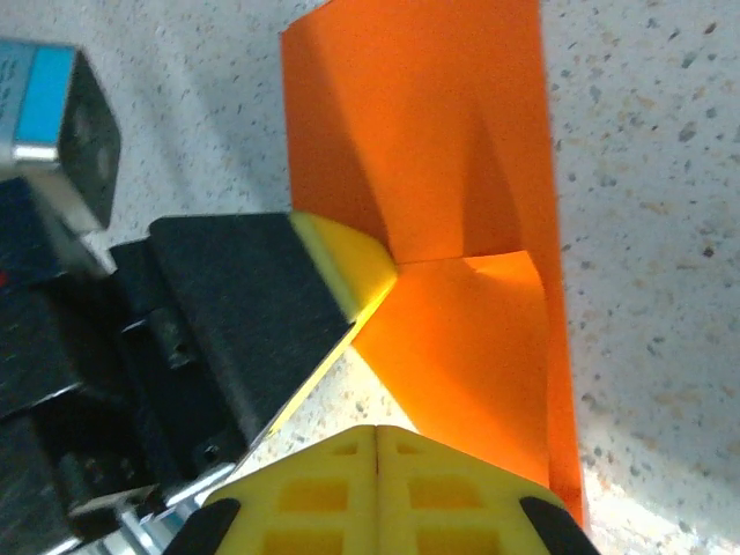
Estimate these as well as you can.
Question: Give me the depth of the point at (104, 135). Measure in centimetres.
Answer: Approximately 15.1 centimetres.

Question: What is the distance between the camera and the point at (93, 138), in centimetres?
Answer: Estimated at 14.2 centimetres.

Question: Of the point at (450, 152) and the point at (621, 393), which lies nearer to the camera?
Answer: Looks like the point at (621, 393).

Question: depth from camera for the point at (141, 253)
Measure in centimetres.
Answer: The point at (141, 253) sits about 11.3 centimetres away.

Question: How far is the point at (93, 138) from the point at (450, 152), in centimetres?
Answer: 11.2 centimetres

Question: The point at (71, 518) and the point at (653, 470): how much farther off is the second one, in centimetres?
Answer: Something like 3.8 centimetres.

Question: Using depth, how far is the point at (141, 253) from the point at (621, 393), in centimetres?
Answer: 12.4 centimetres or so.

